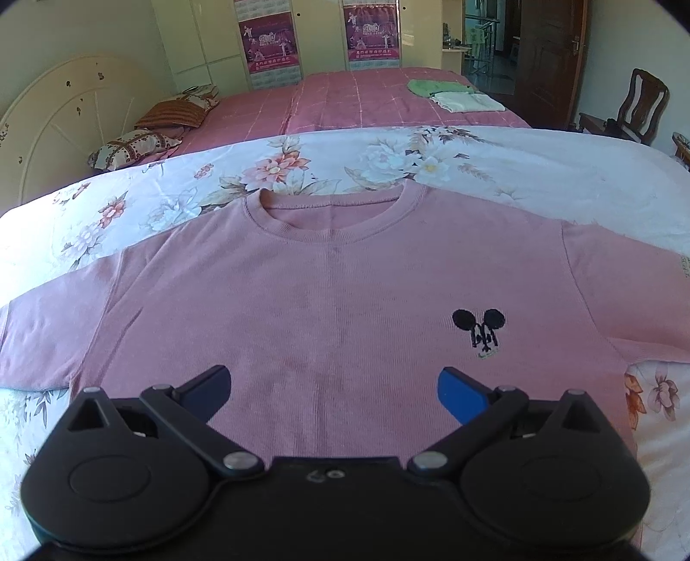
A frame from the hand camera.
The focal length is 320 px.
**Question:** From the camera, how far is point column 561, row 367? Tell me briefly.
**Answer:** Estimated at 7.9 inches.

**Question:** I need the actual distance from point column 133, row 385 to point column 101, row 99, not the on-screen one. Tell me briefly.
**Answer:** Around 67.8 inches.

**Question:** Would you say point column 485, row 74 sits under 50 inches away from the camera? Answer yes or no.
**Answer:** no

**Question:** How far from the camera would you say point column 256, row 104 is? Tell me briefly.
**Answer:** Roughly 58.6 inches from the viewpoint.

**Question:** From this vantage point, how far off is point column 101, row 99? Tell me briefly.
**Answer:** Roughly 42.8 inches.

**Question:** the camera and point column 395, row 452 less than 4 inches apart? Answer yes or no.
**Answer:** no

